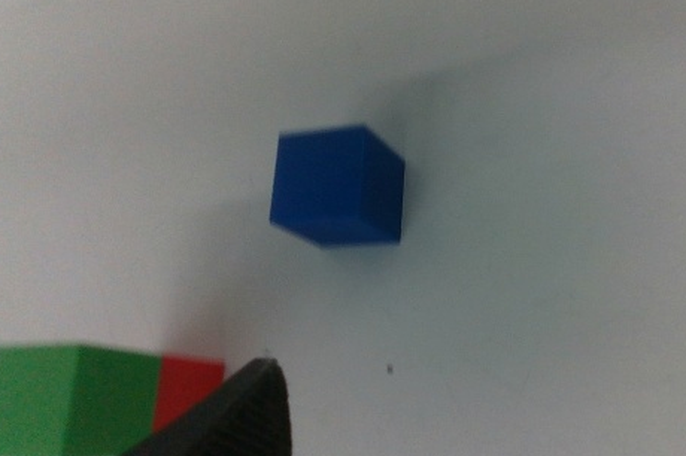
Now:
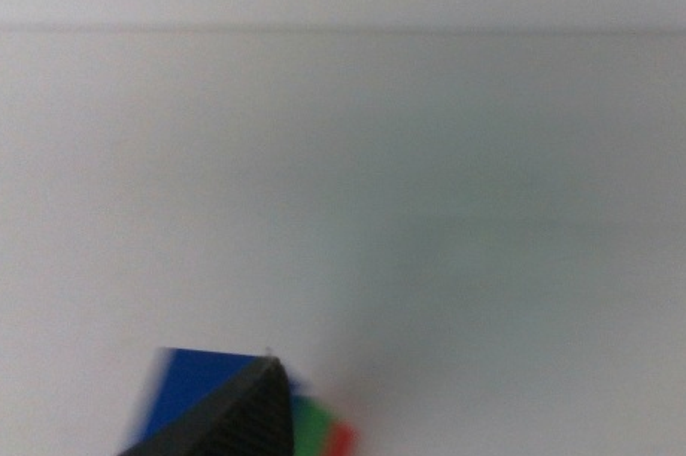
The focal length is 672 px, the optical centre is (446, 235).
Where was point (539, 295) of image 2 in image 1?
[420, 145]
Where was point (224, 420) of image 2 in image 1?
on the gripper
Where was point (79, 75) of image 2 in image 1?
out of view
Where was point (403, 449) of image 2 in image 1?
[299, 352]
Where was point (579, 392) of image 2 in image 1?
[476, 242]
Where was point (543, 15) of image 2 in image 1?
out of view
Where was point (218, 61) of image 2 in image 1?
out of view
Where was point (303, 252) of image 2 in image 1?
[178, 172]
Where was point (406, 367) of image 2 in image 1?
[292, 264]
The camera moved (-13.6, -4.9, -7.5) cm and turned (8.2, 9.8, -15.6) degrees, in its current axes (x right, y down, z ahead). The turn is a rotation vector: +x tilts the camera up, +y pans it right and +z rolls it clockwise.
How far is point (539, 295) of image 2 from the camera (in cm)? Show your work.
Same point in image 1: (420, 145)
Lens distortion: small
Corrected for the turn = (420, 145) rotated by (-8.2, -9.8, 15.6) degrees = (318, 221)
Shift in x = 318 − 539 = -221 px
Pixels from centre = 318 − 446 = -128 px
Depth = (focal length × move right − pixels from centre × move ahead) / shift = (672 × (-13.6) − (-128) × (-7.5)) / (-221) = (-9139.2 − 960) / (-221) = -10099.2 / (-221) = 45.7 cm
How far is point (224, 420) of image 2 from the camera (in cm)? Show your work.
Same point in image 1: it moves with the camera, so can't triangulate
Estimated depth ≈ 9.2 cm
